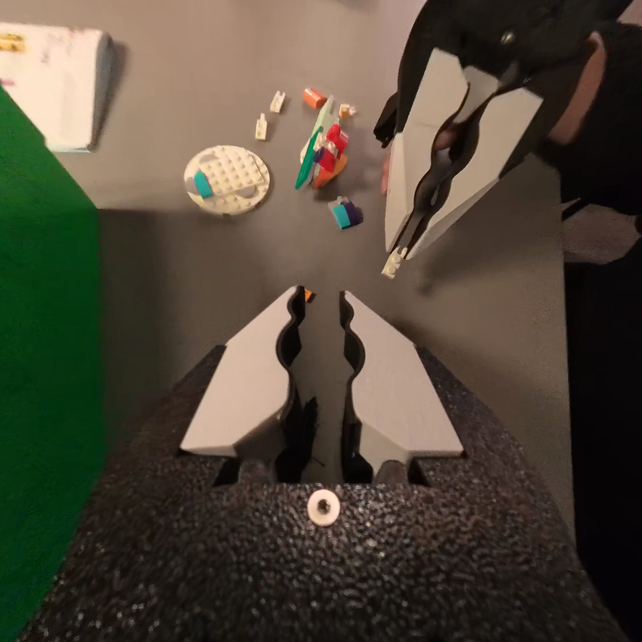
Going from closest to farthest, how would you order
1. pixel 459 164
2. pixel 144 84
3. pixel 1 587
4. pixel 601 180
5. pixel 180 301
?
1. pixel 1 587
2. pixel 459 164
3. pixel 180 301
4. pixel 144 84
5. pixel 601 180

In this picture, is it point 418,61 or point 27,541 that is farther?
point 418,61

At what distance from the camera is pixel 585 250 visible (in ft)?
3.919

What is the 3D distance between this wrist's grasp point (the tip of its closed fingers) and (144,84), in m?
0.256

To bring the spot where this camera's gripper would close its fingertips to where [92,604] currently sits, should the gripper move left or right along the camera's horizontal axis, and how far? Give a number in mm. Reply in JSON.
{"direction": "left", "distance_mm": 33}

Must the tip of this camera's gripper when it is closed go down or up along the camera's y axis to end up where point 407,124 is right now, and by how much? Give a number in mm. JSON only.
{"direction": "up", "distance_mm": 92}

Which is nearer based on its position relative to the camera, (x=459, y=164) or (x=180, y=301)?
(x=459, y=164)

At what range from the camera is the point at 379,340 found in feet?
0.320

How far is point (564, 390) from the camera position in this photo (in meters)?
0.188

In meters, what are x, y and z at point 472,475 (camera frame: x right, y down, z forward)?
(0.033, 0.034, 0.059)

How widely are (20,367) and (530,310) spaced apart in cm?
29.5

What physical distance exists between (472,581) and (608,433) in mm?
204

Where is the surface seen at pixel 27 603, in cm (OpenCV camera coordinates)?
(-10.1, 9.7, 9.3)

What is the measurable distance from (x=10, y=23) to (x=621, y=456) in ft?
1.878

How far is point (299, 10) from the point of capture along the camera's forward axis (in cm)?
28.1

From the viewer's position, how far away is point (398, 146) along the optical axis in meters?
0.152

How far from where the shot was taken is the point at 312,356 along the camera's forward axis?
179 mm

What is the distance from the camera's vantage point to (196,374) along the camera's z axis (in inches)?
3.27

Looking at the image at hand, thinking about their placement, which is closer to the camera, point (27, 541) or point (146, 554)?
point (146, 554)

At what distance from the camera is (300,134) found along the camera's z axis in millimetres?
233

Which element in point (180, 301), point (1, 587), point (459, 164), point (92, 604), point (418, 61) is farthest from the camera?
point (180, 301)

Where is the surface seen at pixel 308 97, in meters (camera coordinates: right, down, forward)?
(-0.011, -0.199, 0.240)

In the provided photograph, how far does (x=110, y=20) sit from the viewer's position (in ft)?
0.822

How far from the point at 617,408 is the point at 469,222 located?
0.159m

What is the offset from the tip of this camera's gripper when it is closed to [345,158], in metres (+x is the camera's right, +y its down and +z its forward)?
(0.019, -0.112, 0.058)

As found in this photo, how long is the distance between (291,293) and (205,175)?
144mm
